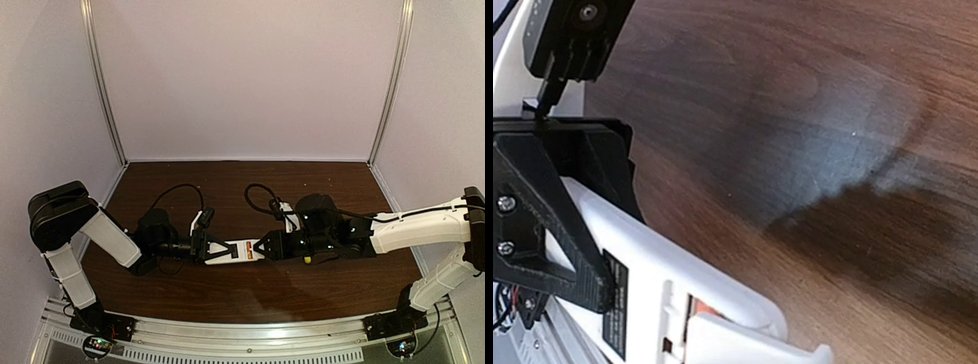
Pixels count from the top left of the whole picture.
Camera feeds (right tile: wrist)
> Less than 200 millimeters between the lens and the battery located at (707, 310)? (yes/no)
Yes
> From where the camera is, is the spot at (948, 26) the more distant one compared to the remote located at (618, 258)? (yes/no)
Yes
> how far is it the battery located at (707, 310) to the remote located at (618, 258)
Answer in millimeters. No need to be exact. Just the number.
40
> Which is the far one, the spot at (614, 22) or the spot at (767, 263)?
spot at (767, 263)
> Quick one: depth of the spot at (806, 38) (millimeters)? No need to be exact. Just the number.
284
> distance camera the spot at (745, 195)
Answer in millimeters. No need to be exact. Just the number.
278
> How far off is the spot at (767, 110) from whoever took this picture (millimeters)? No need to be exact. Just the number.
288
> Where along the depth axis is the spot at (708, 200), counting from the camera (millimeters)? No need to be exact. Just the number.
299
